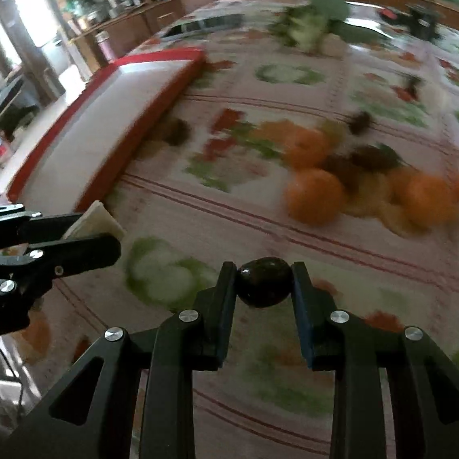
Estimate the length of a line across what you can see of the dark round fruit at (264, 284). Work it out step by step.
Physical size ≈ 2.3 cm
Opposite edges: (257, 259), (270, 306)
Size in pixels = √((270 − 257)² + (306 − 259)²) = 49 px
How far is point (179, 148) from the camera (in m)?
0.220
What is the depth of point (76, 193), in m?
0.212
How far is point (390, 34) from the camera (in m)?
0.312
